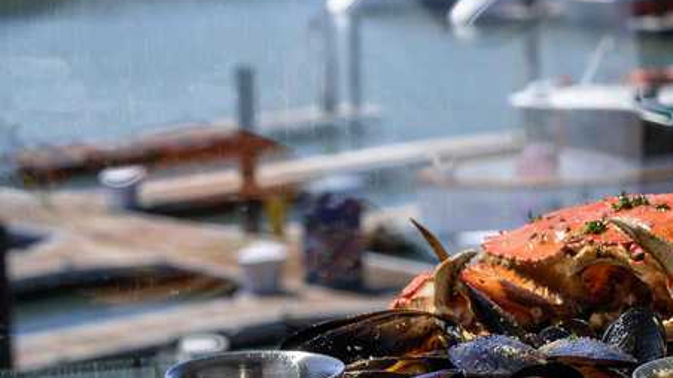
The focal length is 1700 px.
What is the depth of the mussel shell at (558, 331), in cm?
238.9
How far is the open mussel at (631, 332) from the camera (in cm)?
230.5
